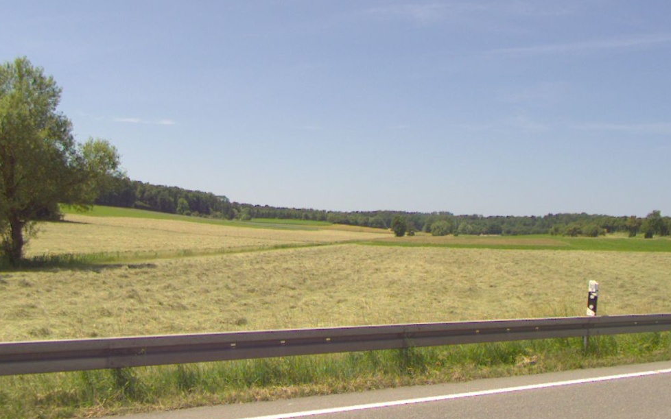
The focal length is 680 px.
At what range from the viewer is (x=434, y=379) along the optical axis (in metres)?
8.47

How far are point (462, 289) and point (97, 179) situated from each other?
27.0 m

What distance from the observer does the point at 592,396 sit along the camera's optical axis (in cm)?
794

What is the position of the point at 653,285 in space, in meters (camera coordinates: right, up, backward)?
(24.03, -5.79, -56.18)

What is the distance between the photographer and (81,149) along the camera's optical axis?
46817mm

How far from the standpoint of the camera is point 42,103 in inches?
1859

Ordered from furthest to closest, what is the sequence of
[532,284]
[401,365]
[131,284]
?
1. [532,284]
2. [131,284]
3. [401,365]

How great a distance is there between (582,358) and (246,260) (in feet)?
160

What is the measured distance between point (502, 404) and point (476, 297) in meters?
33.1

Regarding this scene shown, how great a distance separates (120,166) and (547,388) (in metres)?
44.8

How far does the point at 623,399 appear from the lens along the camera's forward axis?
785cm

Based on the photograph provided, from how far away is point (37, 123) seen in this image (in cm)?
4788

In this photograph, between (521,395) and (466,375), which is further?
(466,375)

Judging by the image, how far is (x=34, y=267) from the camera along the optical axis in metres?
39.5

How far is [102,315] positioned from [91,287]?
814cm

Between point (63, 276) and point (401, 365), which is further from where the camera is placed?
point (63, 276)

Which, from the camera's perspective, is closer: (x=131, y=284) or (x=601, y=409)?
(x=601, y=409)

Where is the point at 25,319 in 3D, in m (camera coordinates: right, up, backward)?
(-9.39, -3.20, -19.20)

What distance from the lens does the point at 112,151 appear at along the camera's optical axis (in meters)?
47.8

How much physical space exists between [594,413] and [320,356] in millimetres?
4065

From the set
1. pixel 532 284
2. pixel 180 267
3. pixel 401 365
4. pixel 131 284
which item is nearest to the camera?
pixel 401 365

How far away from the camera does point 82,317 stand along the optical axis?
2170 centimetres

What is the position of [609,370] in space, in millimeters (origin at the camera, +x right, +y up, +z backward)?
(3701, -2146, -9861)
